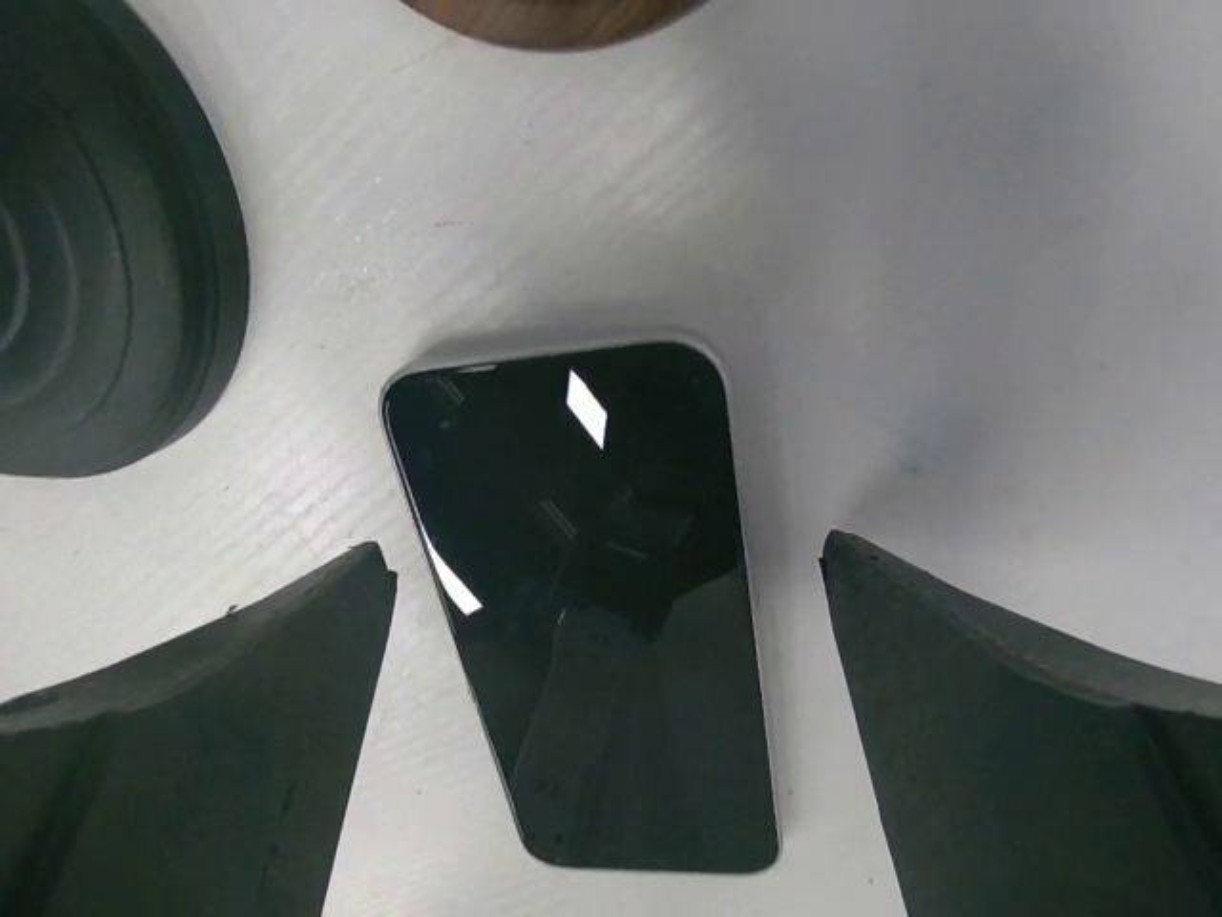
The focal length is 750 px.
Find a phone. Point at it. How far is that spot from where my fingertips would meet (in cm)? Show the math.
Where the fingertips would meet: pixel (606, 556), depth ≈ 14.9 cm
Phone: pixel (569, 486), depth ≈ 15.1 cm
Ahead = object depth - fingertip depth = 15.1 - 14.9 = 0.2 cm
Right of the fingertips ≈ -0.7 cm
Down from the fingertips ≈ -1.4 cm
Distance = sqrt(ahead^2 + right^2 + down^2) = sqrt(0.2^2 + (-0.7)^2 + (-1.4)^2) = 1.6 cm
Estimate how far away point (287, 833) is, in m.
0.102
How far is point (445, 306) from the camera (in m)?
0.149
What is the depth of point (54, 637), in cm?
20.7
